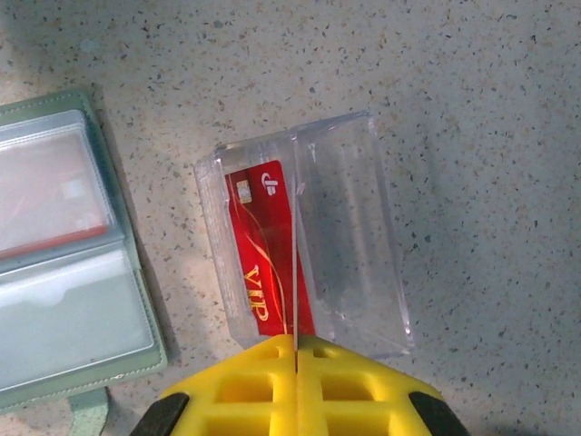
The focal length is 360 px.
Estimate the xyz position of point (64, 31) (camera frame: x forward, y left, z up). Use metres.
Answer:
(0.189, 0.122, 0.102)

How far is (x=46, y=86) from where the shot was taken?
190 mm

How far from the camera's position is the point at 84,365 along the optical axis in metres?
0.194

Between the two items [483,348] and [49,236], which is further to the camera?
[483,348]

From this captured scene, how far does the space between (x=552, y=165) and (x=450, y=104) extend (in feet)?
0.246

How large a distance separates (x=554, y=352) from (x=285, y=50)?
0.249 meters

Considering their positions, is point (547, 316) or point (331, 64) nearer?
point (331, 64)

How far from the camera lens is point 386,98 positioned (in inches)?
8.05

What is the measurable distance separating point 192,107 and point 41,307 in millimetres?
137

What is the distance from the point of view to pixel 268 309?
0.582 ft

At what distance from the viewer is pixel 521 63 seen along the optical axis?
0.209m

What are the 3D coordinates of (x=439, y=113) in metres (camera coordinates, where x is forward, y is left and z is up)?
(0.207, -0.087, 0.064)

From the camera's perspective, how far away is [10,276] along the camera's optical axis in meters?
0.188

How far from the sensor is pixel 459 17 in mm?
204

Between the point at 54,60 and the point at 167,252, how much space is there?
12.0 centimetres

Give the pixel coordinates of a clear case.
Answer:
[349,236]

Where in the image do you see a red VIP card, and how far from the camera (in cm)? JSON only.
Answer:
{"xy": [264, 246], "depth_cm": 17.1}

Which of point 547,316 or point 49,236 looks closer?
point 49,236

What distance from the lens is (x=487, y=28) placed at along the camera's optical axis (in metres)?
0.206
